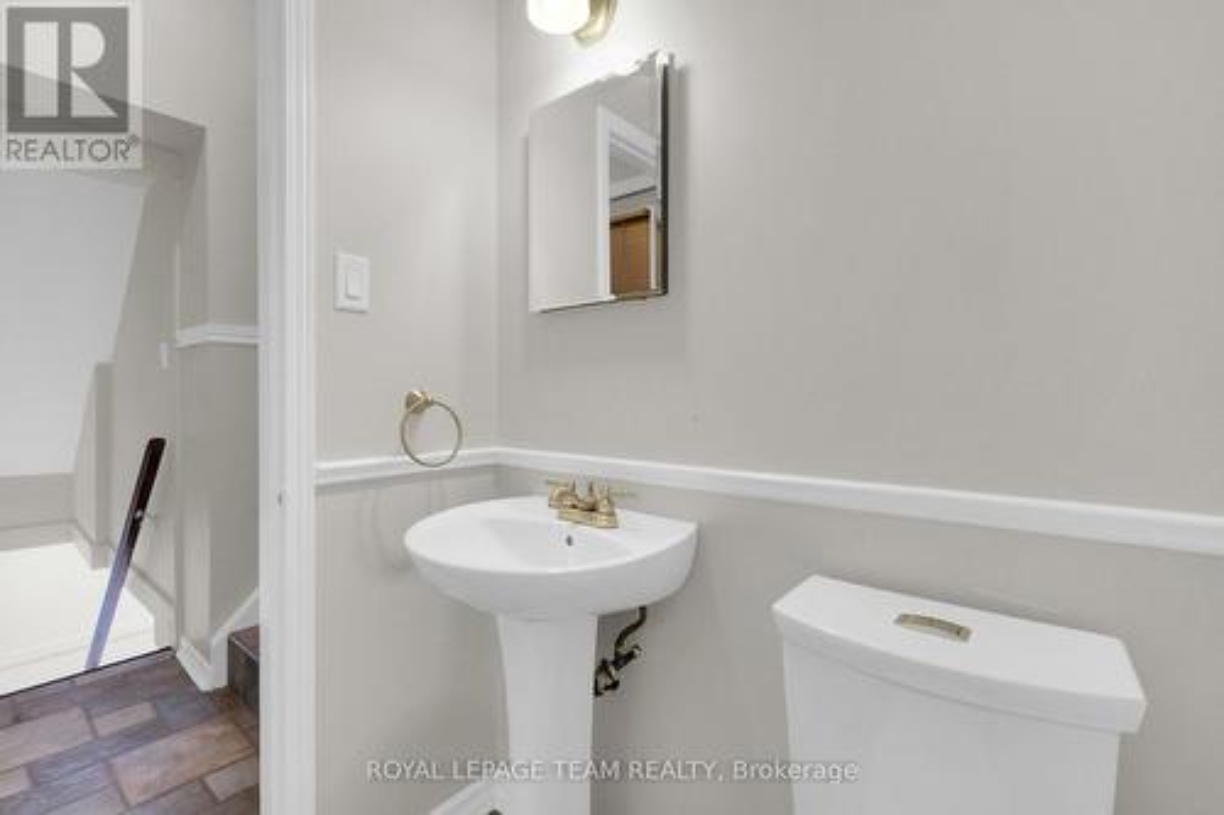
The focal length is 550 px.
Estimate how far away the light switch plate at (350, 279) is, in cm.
116.8
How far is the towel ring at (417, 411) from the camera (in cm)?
128.3
